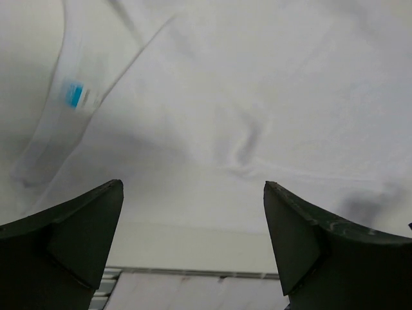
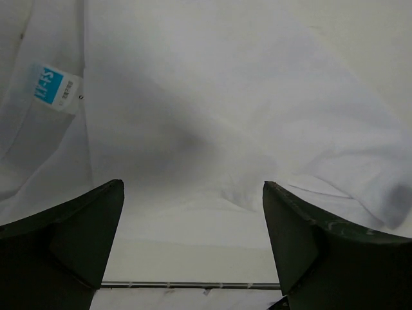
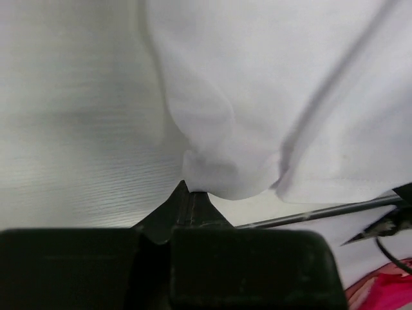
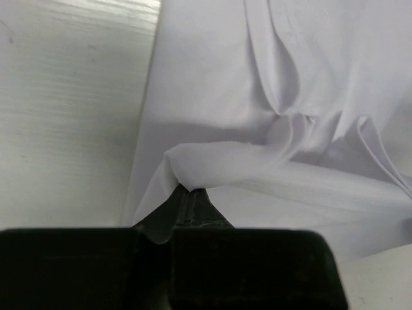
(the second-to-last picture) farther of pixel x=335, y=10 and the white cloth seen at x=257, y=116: the white cloth seen at x=257, y=116
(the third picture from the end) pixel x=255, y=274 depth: 400 millimetres
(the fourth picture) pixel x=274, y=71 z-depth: 191 millimetres
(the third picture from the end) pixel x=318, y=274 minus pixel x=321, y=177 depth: -229 millimetres
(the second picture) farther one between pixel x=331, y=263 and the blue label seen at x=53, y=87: the blue label seen at x=53, y=87
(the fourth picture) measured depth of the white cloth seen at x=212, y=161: 165 millimetres
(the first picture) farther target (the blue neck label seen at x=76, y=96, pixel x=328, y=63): pixel x=328, y=63
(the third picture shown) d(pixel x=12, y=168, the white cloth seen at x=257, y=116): 136 millimetres
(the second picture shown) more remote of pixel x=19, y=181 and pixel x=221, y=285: pixel x=221, y=285
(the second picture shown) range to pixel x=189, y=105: 188 millimetres
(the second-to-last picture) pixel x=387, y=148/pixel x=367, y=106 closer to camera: pixel x=367, y=106
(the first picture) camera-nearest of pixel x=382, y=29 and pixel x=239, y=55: pixel x=239, y=55
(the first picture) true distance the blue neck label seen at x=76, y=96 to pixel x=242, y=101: 162 millimetres
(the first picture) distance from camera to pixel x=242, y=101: 271 millimetres
